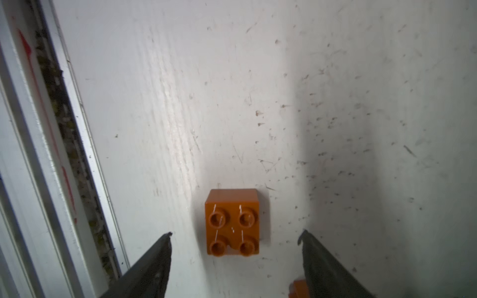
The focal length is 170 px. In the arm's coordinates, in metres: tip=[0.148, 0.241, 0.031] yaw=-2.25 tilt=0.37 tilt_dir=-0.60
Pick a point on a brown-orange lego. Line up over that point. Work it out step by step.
Brown-orange lego: pixel (232, 222)
Where the gripper would land: (236, 238)
Gap right in the picture ≈ -0.002 m
Gap up in the picture ≈ 0.009 m
Picture right, in the arm's axes = (cos(yaw), sin(yaw)) = (cos(-2.25), sin(-2.25)) = (-0.628, -0.778)
Picture up, in the arm's axes = (-sin(yaw), cos(yaw)) = (0.778, -0.628)
Move = gap right × picture right + gap up × picture up = -0.002 × (-0.628, -0.778) + 0.009 × (0.778, -0.628) = (0.008, -0.004) m
New position = tip + move = (0.148, 0.241) + (0.008, -0.004) = (0.156, 0.237) m
Distance to move = √(0.008² + (-0.004)²) = 0.009 m
Lined up before the move (within 0.02 m)? 0.009 < 0.02, so yes
